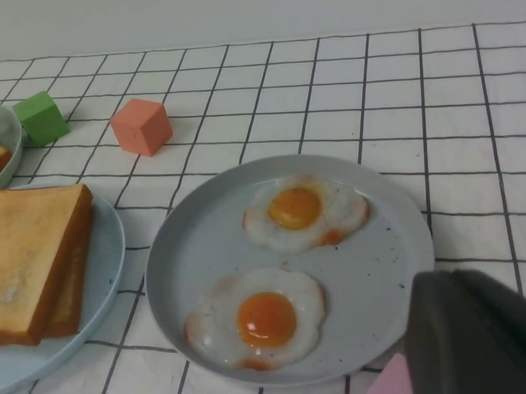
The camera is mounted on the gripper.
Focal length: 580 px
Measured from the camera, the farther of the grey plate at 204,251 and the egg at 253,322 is the grey plate.
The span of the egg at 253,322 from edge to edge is 0.080m.
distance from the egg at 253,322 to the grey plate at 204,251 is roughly 0.077m
